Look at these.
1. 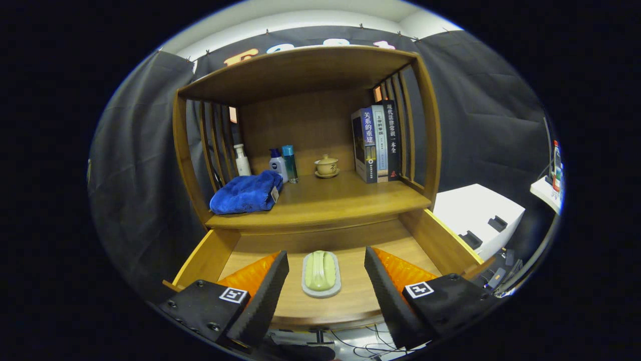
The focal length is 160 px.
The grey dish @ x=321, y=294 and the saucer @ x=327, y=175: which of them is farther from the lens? saucer
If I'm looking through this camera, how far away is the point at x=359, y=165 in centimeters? 56.2
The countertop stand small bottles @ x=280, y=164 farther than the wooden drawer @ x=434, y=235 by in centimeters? 29.2
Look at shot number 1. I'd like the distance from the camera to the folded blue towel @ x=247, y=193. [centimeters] 36.9
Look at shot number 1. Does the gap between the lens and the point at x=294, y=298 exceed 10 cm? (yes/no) yes
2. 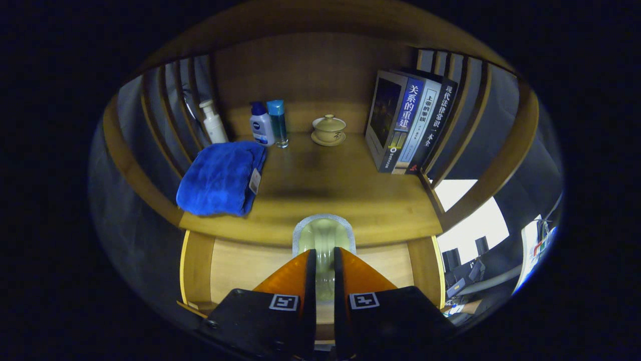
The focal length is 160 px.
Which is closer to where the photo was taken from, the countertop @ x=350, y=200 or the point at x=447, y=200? countertop @ x=350, y=200
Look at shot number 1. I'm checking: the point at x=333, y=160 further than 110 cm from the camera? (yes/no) no
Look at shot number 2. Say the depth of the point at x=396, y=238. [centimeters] 26.0
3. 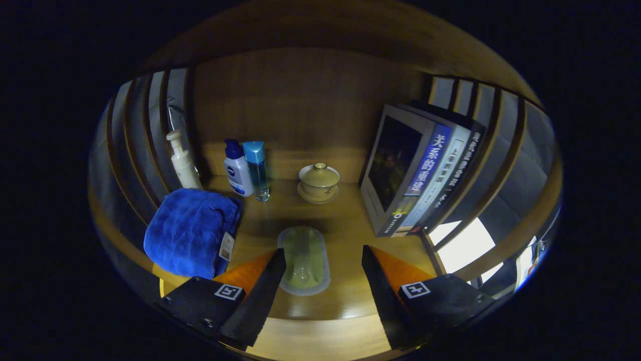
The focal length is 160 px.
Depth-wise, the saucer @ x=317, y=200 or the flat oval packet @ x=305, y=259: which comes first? flat oval packet
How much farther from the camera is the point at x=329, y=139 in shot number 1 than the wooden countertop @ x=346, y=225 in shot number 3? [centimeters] 30.7
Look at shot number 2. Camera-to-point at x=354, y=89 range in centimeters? 36.9
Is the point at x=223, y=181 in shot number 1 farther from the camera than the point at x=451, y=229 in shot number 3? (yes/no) yes
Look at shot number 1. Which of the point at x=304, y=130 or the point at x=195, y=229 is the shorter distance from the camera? point at x=304, y=130
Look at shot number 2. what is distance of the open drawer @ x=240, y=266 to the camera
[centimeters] 31.6
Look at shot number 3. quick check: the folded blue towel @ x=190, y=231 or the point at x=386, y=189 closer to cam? folded blue towel @ x=190, y=231
